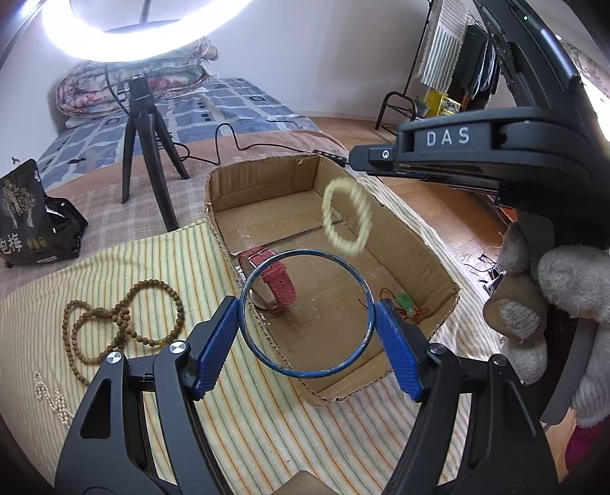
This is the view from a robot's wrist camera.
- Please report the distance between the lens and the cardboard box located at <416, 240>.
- 9.0 inches
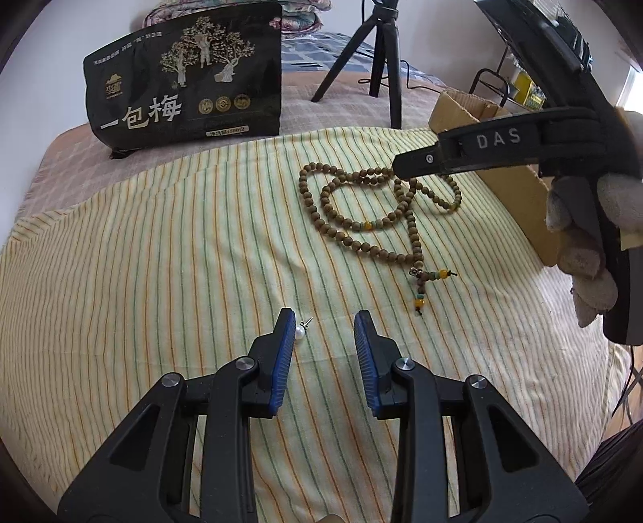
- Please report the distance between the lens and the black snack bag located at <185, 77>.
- 6.7 inches
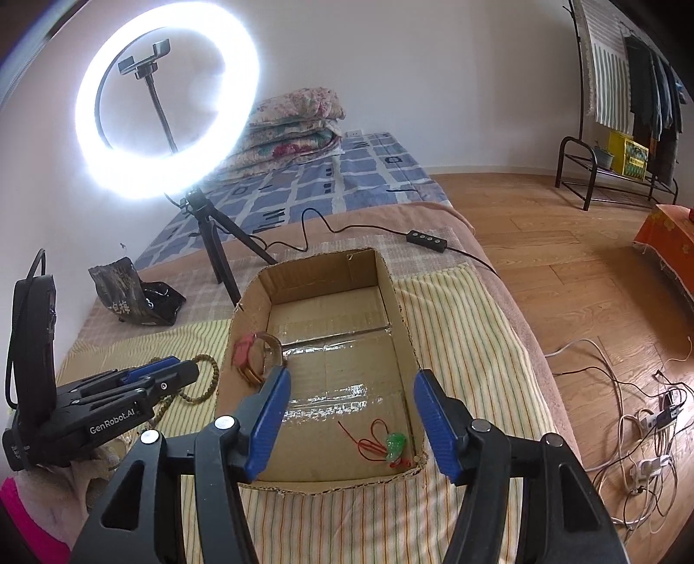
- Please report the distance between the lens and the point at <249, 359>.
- 10.4 inches
